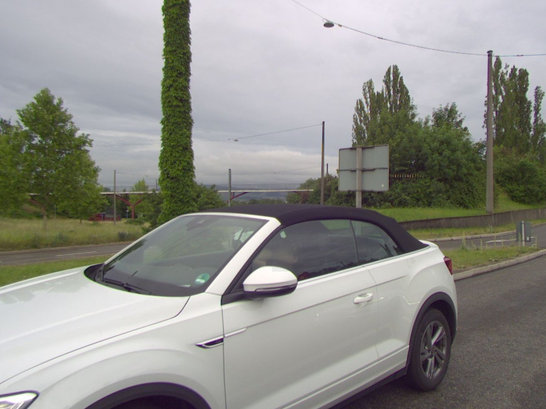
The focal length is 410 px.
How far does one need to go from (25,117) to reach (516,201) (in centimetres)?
4667

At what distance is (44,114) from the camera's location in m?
28.7

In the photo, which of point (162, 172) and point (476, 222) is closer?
point (162, 172)

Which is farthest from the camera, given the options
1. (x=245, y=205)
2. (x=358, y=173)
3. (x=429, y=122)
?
(x=429, y=122)

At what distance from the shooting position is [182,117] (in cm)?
1443

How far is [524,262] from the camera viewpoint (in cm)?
1155

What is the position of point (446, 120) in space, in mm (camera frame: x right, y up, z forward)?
(15227, 7059, 35420)

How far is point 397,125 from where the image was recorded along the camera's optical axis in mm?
38124

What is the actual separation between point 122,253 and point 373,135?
3896 centimetres

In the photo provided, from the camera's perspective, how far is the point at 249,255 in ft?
12.9

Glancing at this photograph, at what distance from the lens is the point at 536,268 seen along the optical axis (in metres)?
10.4

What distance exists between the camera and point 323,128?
42.6 metres

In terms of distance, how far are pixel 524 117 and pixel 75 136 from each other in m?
77.6

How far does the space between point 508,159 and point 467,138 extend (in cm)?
1753

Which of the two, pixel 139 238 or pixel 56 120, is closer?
pixel 139 238

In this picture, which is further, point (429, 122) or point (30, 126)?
point (429, 122)

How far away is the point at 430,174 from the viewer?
1289 inches

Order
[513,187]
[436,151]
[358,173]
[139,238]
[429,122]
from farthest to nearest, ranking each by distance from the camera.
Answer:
[513,187]
[429,122]
[436,151]
[358,173]
[139,238]

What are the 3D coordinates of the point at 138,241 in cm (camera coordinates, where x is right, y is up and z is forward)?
(-108, -29, 328)

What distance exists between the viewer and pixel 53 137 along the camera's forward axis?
29.6 metres

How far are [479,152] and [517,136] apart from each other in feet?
164

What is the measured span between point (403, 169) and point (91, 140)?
25.8 meters

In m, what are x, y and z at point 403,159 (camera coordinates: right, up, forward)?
(10.79, 3.59, 33.30)
